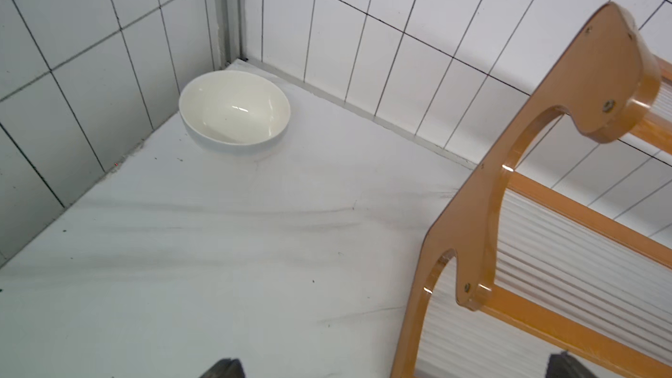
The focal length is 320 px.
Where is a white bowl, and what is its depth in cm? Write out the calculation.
Pixel: (235, 108)
Endpoints: (229, 70), (239, 147)
Span in the image = sqrt((239 - 229)^2 + (147 - 70)^2) = 78 px
Physical span ≈ 10.0 cm
Distance = focal length * physical span / span in the image = 320 * 10.0 / 78 = 41.0 cm
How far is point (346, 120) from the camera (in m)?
0.519
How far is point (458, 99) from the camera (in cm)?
49.8
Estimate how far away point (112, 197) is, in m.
0.336
